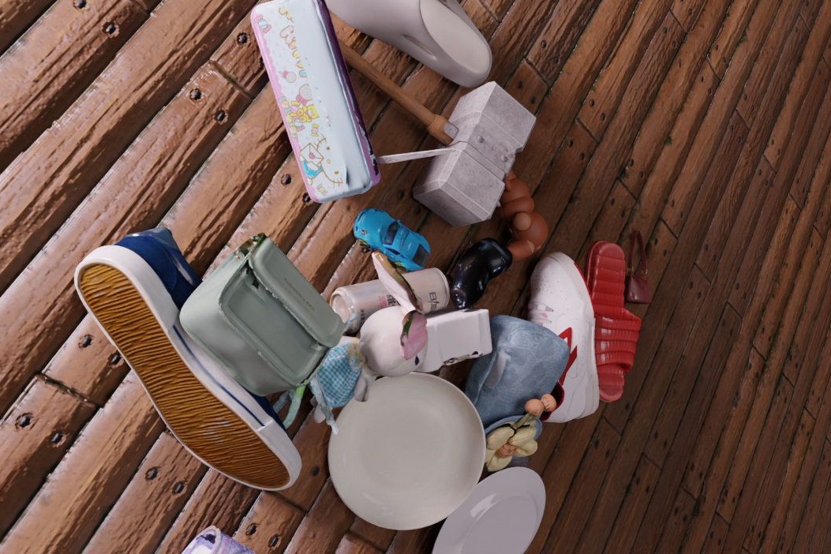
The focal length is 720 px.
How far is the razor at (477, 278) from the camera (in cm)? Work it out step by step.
Opposite edges: (504, 246), (452, 304)
True size across the line of sight ≈ 9.8 cm
Apparent size = √((504 − 452)² + (304 − 246)²) = 78 px
Depth = focal length × true size / apparent size = 720 × 9.8 / 78 = 90.5 cm
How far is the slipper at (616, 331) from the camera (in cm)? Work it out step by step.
Opposite edges: (599, 241), (617, 400)
True size across the line of sight ≈ 24.4 cm
Apparent size = √((617 − 599)² + (400 − 241)²) = 160 px
Depth = focal length × true size / apparent size = 720 × 24.4 / 160 = 109.8 cm
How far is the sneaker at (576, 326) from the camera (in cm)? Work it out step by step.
Opposite edges: (552, 252), (580, 418)
True size across the line of sight ≈ 23.3 cm
Apparent size = √((580 − 552)² + (418 − 252)²) = 168 px
Depth = focal length × true size / apparent size = 720 × 23.3 / 168 = 99.9 cm
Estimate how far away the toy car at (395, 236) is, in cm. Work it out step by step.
Opposite edges: (356, 217), (426, 263)
True size across the line of sight ≈ 10.1 cm
Apparent size = √((426 − 356)² + (263 − 217)²) = 84 px
Depth = focal length × true size / apparent size = 720 × 10.1 / 84 = 86.6 cm
